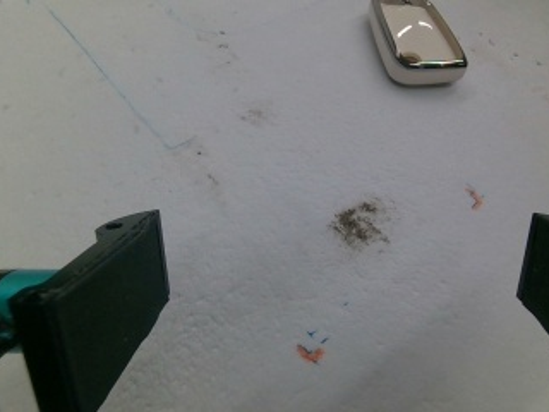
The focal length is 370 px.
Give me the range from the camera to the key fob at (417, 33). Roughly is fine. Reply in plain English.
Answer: 20 centimeters or so.
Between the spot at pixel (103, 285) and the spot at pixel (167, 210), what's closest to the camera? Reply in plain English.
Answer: That's the spot at pixel (103, 285).
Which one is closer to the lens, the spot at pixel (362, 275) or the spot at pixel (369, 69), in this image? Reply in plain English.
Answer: The spot at pixel (362, 275).
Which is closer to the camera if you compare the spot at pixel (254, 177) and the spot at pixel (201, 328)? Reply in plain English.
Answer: The closer one is the spot at pixel (201, 328).
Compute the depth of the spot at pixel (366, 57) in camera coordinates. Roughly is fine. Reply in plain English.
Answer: Close to 21 centimeters.
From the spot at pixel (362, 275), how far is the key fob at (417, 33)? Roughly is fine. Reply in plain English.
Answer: About 14 centimeters, straight-line.
